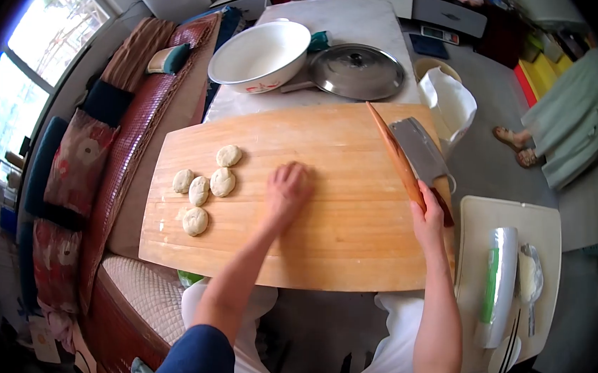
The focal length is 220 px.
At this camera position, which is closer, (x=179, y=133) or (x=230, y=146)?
(x=230, y=146)

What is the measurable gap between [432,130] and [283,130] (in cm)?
41.6

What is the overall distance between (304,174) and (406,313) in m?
0.417

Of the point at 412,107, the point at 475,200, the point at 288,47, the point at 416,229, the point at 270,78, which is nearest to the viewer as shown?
the point at 416,229

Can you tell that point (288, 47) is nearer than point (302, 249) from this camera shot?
No

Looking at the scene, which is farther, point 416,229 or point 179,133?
point 179,133

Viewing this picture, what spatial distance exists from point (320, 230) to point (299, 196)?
91mm

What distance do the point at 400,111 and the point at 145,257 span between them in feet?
3.011

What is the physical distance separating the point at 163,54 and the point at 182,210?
117.9 cm

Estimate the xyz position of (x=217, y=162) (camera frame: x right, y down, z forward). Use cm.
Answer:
(-23.6, -7.3, 60.1)

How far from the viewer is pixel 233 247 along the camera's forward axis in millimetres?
514

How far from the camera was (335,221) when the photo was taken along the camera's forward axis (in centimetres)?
47.3

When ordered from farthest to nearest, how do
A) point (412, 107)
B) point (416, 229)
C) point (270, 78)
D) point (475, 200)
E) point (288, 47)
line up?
point (288, 47), point (270, 78), point (412, 107), point (475, 200), point (416, 229)

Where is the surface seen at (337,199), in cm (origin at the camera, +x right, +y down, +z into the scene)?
(8.7, 2.8, 49.4)

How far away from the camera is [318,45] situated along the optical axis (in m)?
0.701

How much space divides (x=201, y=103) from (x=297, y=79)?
75.2cm

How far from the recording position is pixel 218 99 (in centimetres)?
77.3

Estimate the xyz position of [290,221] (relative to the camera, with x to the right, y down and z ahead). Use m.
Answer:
(-0.020, 0.078, 0.489)

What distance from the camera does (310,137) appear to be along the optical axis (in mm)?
573

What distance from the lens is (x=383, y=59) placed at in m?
0.619

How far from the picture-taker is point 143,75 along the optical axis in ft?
3.777

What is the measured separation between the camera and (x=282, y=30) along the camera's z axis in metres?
0.658

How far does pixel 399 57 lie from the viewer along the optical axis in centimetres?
63.1
